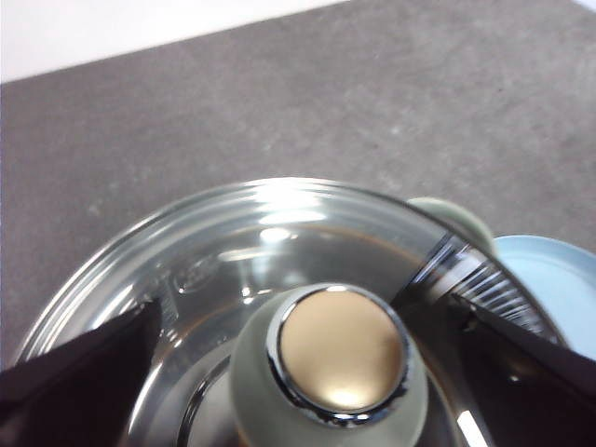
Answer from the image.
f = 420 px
[request] Do you know how far the fingertips are from the lid at column 228, row 247?
1. 158 millimetres
2. 105 millimetres
[reply] 2
